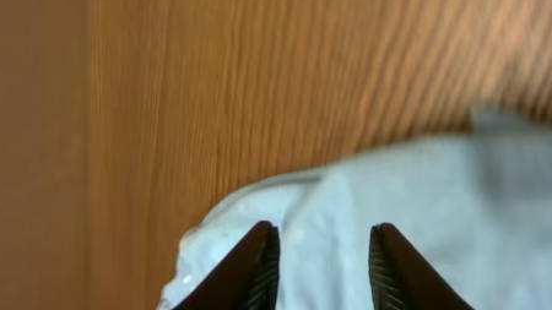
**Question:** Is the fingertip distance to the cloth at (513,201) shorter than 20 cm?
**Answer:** Yes.

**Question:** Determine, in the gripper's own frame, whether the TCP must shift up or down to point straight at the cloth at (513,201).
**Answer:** Down.

